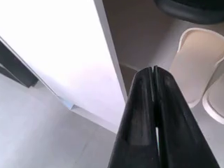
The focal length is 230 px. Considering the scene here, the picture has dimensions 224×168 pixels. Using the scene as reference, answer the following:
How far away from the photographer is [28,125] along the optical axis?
0.862 m

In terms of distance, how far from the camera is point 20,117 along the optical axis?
884mm

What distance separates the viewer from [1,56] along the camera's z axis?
0.763 m

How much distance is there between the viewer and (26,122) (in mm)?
868

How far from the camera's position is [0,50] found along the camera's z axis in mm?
748

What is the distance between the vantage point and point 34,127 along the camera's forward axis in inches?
33.54

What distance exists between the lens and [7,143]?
0.845 meters

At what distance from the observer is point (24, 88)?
3.105 feet
